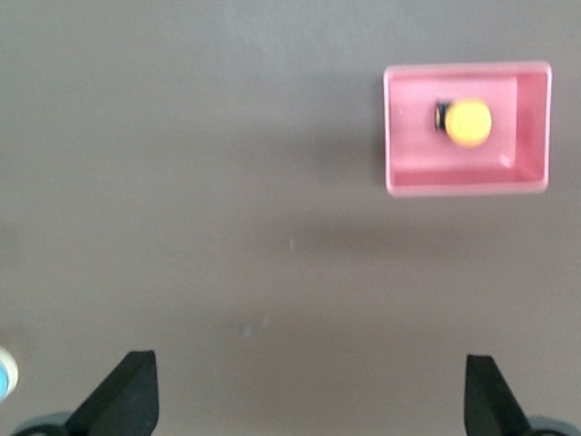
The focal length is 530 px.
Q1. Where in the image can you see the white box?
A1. can't see any white box

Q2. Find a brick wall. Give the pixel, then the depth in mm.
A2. not in view

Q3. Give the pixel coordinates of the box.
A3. column 530, row 162

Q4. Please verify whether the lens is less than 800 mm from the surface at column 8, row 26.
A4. yep

